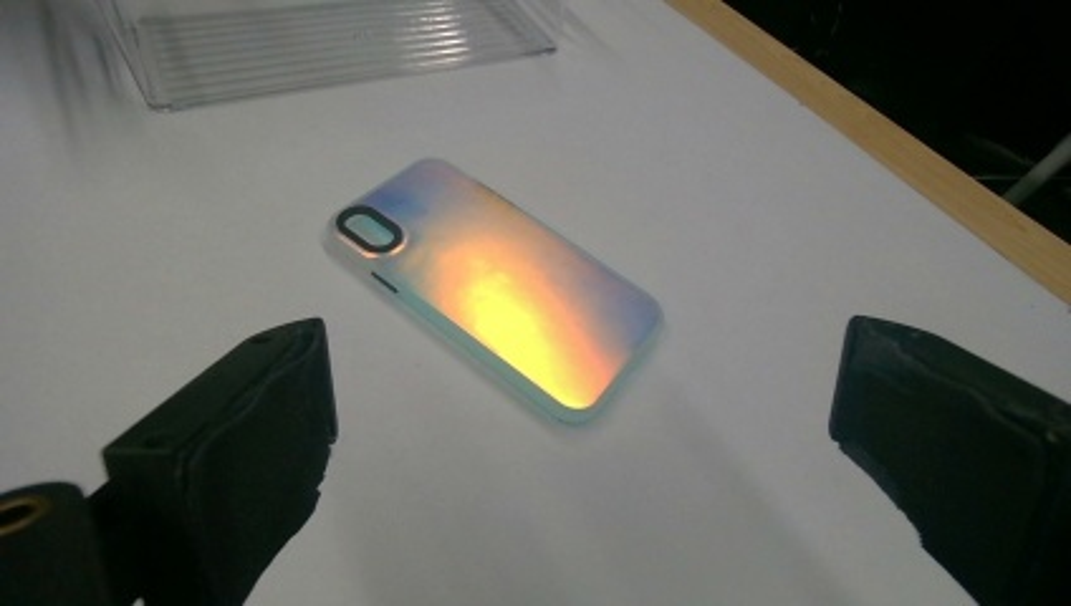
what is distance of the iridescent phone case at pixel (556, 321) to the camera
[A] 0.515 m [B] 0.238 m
[B] 0.238 m
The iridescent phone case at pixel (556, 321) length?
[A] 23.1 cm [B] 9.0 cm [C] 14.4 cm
[C] 14.4 cm
